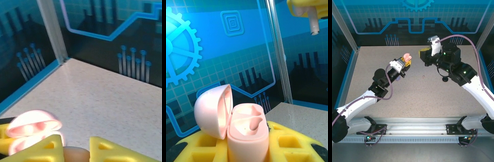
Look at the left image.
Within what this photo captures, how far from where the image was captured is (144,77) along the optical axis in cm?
72.2

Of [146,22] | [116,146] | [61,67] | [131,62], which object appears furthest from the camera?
[61,67]

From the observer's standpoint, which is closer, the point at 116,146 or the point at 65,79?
the point at 116,146

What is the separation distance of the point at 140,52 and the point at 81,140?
0.344 metres

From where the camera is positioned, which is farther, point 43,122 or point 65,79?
point 65,79

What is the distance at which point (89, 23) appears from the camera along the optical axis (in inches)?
29.18

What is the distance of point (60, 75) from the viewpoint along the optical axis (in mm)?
862

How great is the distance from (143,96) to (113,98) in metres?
0.097

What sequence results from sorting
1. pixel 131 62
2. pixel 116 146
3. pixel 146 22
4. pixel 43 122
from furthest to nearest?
1. pixel 131 62
2. pixel 146 22
3. pixel 43 122
4. pixel 116 146

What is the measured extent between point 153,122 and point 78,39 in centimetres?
44.3

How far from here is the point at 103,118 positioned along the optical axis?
647 mm

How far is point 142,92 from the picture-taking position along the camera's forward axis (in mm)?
697

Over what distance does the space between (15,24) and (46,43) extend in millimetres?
183

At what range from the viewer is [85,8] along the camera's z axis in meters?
0.709

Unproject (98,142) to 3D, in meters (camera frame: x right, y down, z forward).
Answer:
(0.007, 0.026, 0.085)

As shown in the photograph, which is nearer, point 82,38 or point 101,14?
point 101,14

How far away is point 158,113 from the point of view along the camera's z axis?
0.621 meters

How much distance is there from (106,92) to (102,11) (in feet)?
0.930

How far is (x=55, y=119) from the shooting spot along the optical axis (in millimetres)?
171

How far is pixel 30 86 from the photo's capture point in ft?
2.791

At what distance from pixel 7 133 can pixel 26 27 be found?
690mm

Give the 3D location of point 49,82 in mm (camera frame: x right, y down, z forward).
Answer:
(-135, 8, 834)

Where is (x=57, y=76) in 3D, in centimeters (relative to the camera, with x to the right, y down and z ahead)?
(-10.2, -2.2, 86.0)
